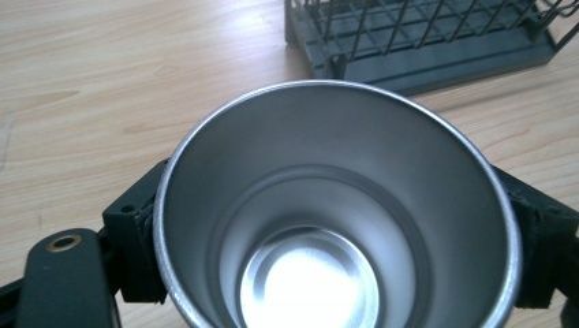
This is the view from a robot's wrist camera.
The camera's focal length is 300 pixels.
measured depth of the surface at 534,205 - 6.9cm
measured depth of the surface at 71,242 - 6.4cm
measured depth of the surface at 455,26 - 25.1cm
measured depth of the surface at 448,18 - 25.4cm
measured depth of the surface at 146,291 - 7.4cm
measured depth of the surface at 81,60 - 26.5cm
depth at the surface at 53,18 - 29.4cm
